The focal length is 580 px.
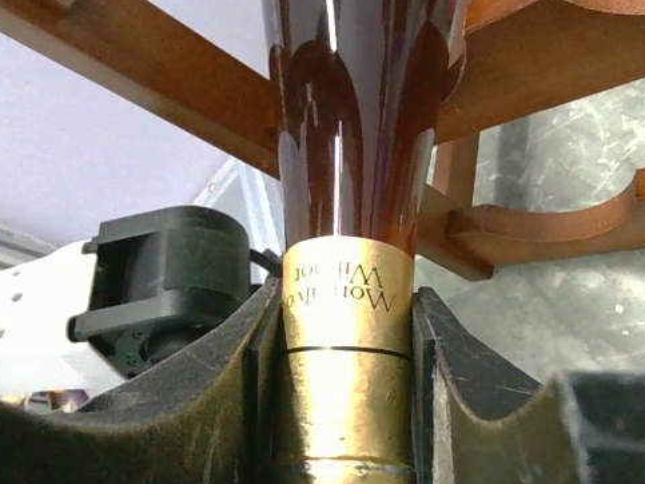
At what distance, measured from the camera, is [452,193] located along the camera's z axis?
285mm

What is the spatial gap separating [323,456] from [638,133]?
232mm

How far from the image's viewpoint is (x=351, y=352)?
11.8 cm

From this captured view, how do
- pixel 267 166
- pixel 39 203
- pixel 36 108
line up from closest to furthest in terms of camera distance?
pixel 267 166
pixel 36 108
pixel 39 203

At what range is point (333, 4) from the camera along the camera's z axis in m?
0.12

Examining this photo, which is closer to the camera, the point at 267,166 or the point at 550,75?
the point at 550,75

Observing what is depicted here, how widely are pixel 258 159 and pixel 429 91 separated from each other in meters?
0.11

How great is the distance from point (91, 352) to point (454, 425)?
0.23 m

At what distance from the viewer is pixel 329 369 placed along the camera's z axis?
0.12 meters

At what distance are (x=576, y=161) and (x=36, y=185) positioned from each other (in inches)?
19.78

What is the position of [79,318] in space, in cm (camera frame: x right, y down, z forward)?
(-10.7, 3.4, 26.8)

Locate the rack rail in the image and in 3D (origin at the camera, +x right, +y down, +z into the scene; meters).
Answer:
(546, 71), at (0.059, -0.045, 0.147)

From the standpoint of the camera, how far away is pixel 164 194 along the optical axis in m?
0.62

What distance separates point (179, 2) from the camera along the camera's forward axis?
0.50 meters

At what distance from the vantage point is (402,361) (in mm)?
121

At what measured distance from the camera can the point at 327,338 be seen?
119mm

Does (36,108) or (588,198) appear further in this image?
(36,108)

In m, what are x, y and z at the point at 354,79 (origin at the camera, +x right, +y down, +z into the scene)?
(0.007, -0.034, 0.119)
